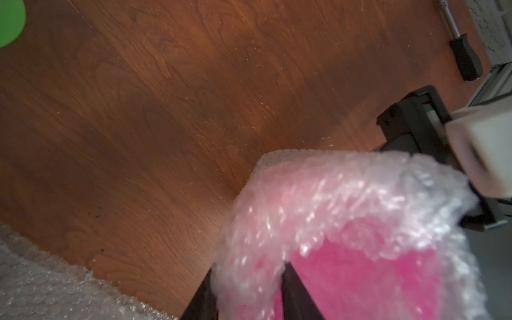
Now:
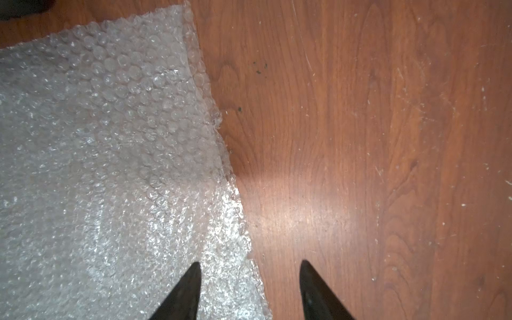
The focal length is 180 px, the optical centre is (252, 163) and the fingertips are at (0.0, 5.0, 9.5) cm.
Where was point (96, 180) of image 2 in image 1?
out of view
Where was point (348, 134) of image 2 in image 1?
[197, 198]
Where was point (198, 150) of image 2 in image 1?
[88, 307]
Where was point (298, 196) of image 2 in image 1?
[194, 264]
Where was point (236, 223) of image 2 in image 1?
out of view
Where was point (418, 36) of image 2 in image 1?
[195, 107]
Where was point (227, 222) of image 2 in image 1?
out of view
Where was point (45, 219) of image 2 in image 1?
out of view
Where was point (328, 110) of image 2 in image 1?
[170, 196]
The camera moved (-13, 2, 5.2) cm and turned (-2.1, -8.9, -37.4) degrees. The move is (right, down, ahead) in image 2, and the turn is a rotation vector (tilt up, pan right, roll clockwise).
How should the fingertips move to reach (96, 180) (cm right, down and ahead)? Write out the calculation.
Match in image 1: out of view, so can't triangulate
Estimated depth ≈ 15.2 cm
Right of the camera = (x - centre x) × depth / focal length = (96 - 252) × 15.2 / 180 = -13.2 cm
Down from the camera = (y - centre y) × depth / focal length = (180 - 163) × 15.2 / 180 = 1.4 cm
From the fingertips = (right, down, depth) - fingertips = (-13.2, 1.4, 15.2) - (0.0, 5.0, 9.5) = (-13.2, -3.6, 5.7) cm
Would closing now pinch that exact spot? no
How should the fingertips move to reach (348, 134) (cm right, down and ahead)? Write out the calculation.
Match in image 1: (197, 198)
Lens distortion: small
Without the rotation = (197, 198) rotated by (2.1, 8.9, 37.4) degrees = (217, 160)
Shift in x = 217 - 348 = -131 px
Pixels from centre = 217 - 252 = -35 px
Depth = (focal length × move right - pixels from centre × move ahead) / shift = (180 × (-13) - (-35) × 5.2) / (-131) = (-2340 - (-182)) / (-131) = -2158 / (-131) = 16.5 cm
Right of the camera ≈ 8.9 cm
Down from the camera ≈ -2.5 cm
From the fingertips = (right, down, depth) - fingertips = (8.9, -2.5, 16.5) - (0.0, 5.0, 9.5) = (8.9, -7.5, 7.0) cm
Would closing now pinch that exact spot? no
